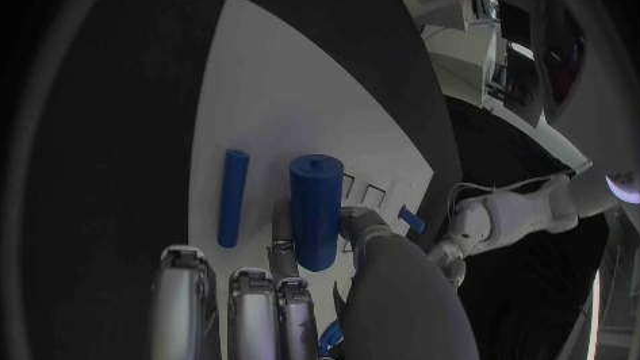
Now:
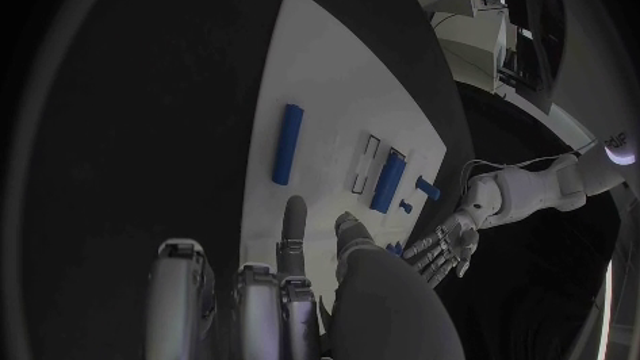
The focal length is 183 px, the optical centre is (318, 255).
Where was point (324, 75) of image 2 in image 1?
[279, 104]
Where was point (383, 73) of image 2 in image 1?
[360, 95]
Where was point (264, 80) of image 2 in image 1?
[199, 123]
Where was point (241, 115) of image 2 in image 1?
[175, 170]
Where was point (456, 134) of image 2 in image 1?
[443, 154]
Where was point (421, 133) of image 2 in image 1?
[405, 159]
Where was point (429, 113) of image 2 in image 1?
[414, 135]
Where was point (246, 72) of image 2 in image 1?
[177, 115]
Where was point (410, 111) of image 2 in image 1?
[392, 136]
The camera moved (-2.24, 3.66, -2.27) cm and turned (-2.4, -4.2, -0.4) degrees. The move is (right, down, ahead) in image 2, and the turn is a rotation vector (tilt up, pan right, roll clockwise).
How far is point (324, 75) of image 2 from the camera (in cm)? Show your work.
In image 1: (279, 104)
Lens distortion: too large to triangulate
Estimated depth ~ 12.6 cm
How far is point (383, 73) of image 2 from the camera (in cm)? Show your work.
In image 1: (360, 95)
Lens distortion: too large to triangulate
Estimated depth ~ 15.5 cm
